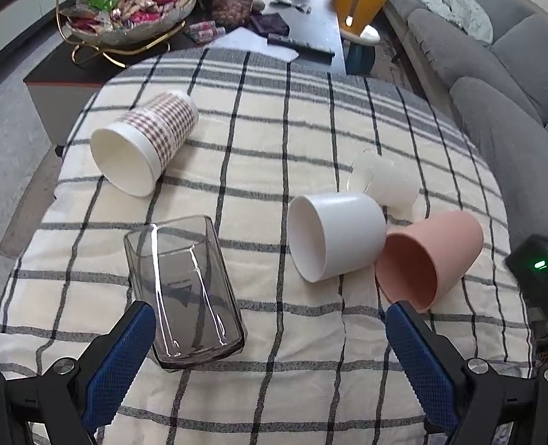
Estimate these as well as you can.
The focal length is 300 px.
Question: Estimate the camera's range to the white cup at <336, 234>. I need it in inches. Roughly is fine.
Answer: 8 inches.

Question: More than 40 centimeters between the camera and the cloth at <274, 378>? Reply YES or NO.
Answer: NO.

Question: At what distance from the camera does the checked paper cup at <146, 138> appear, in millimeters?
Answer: 218 millimeters.

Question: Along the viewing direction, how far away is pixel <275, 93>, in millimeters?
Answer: 368 millimeters.

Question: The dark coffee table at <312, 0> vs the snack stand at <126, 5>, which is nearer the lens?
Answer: The snack stand.

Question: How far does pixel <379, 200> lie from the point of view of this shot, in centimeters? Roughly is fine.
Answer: 29 centimeters.

